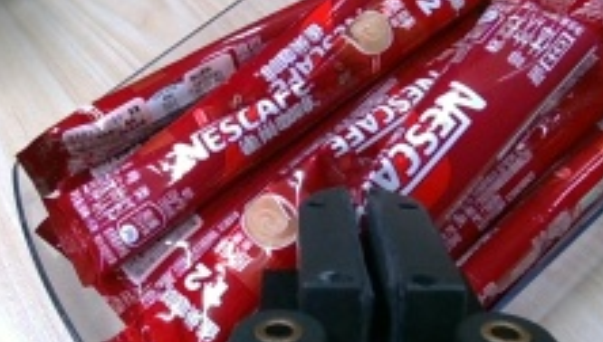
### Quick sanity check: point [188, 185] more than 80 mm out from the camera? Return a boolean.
true

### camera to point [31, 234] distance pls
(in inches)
about 6.1 in

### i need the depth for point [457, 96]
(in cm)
about 11.9 cm

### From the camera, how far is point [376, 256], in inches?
about 3.5 in

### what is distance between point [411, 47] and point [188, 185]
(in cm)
about 7.6 cm

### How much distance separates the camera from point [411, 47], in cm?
about 17.4 cm

